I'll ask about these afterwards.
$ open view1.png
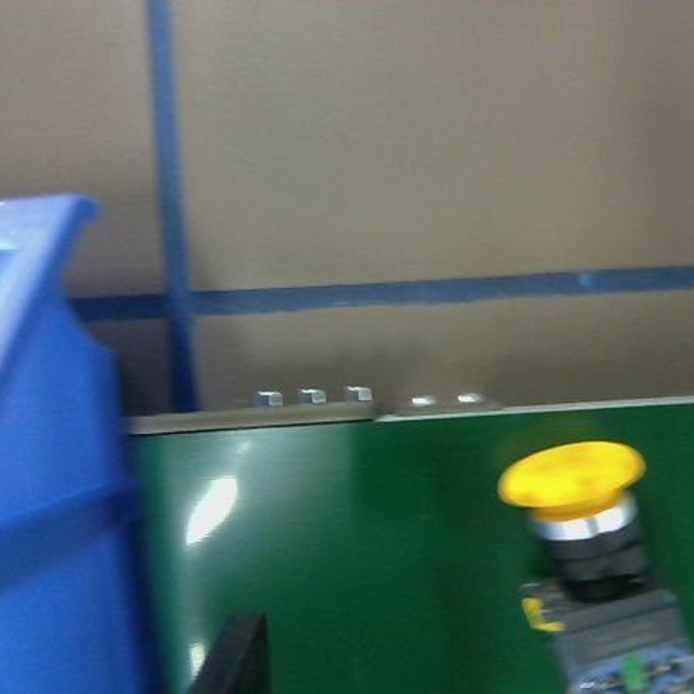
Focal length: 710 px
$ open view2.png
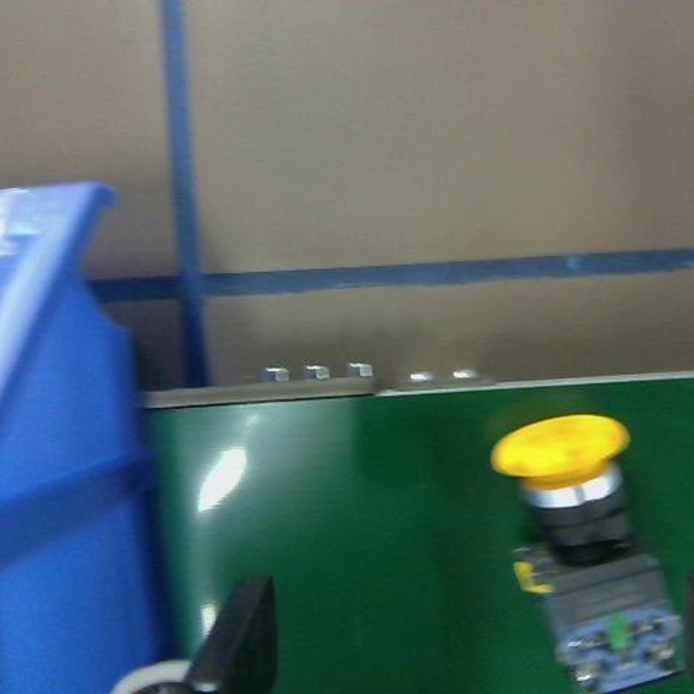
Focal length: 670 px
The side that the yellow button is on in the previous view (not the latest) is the right.
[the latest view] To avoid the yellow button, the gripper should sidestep left.
